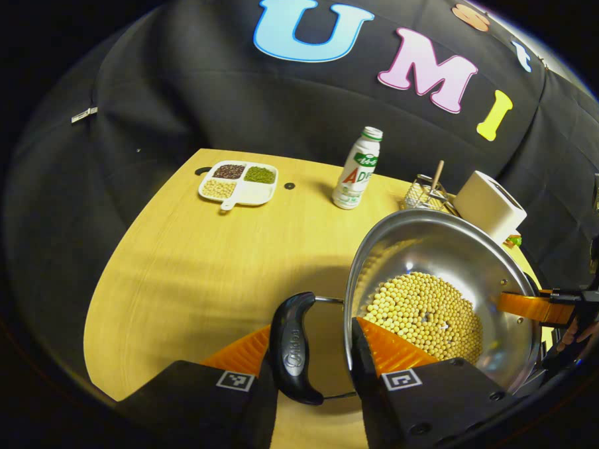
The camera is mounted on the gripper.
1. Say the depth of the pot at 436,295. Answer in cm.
20.9 cm
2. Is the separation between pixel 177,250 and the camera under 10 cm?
no
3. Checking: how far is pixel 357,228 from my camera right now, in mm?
426 mm
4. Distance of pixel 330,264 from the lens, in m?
0.346 m
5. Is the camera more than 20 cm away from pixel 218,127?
yes
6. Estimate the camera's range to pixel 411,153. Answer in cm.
65.6 cm
